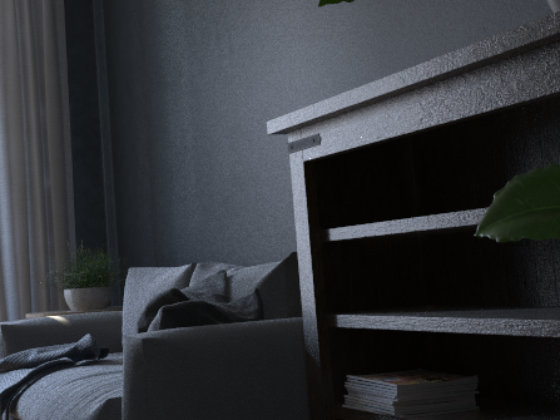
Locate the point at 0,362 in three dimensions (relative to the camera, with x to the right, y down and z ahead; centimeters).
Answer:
(-117, 64, 461)

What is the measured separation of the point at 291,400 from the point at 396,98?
992mm

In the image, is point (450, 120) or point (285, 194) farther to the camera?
point (285, 194)

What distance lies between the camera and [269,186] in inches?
172

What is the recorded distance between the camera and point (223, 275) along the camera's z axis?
3892 mm

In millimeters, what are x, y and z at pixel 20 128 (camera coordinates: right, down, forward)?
(-1456, -455, 6133)

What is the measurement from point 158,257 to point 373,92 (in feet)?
10.5

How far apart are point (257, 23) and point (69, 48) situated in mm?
2429

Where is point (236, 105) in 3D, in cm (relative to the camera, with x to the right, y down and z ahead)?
(-18, -44, 464)

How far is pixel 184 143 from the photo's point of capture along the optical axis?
523cm

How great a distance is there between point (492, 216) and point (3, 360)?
3826 mm

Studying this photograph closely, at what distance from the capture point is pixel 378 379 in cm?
292

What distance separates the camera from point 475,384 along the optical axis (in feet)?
9.27

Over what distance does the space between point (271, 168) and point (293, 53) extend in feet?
1.61

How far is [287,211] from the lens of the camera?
423 centimetres

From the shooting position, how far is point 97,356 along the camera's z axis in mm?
4391

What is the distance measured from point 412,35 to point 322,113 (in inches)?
24.3

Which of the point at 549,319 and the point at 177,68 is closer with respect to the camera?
the point at 549,319

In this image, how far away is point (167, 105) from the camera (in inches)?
214

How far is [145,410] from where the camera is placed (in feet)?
10.0

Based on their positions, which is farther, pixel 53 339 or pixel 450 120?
pixel 53 339

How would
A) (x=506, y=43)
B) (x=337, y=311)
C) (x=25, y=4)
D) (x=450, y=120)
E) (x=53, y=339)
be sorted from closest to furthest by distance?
(x=506, y=43), (x=450, y=120), (x=337, y=311), (x=53, y=339), (x=25, y=4)

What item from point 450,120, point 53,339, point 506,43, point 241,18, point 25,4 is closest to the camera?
point 506,43
